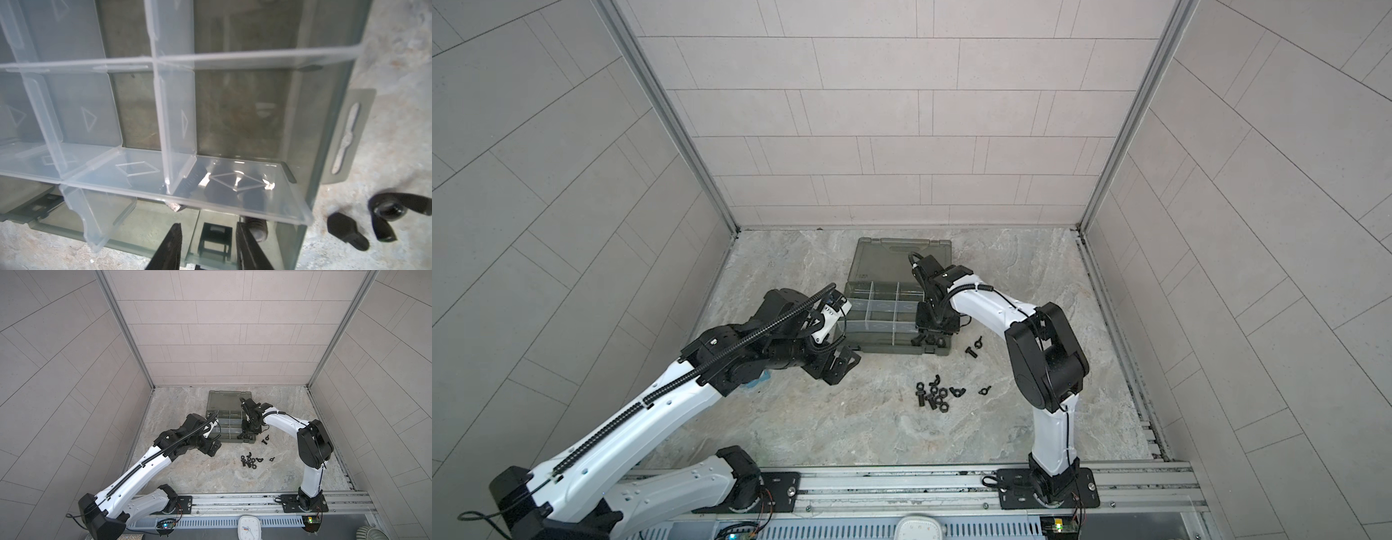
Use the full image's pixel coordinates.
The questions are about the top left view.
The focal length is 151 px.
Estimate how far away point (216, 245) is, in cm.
12.1
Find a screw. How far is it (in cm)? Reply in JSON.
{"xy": [345, 230], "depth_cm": 12.4}
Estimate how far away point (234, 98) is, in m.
0.113
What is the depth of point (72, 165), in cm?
10.6
